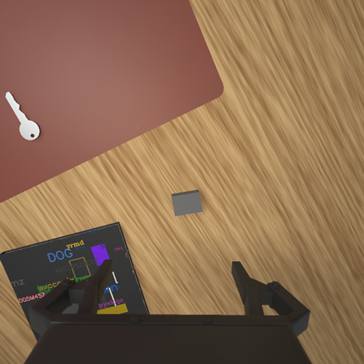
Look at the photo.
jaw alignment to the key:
Left by 6 inches / up by 4 inches
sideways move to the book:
Left by 4 inches
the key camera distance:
10 inches
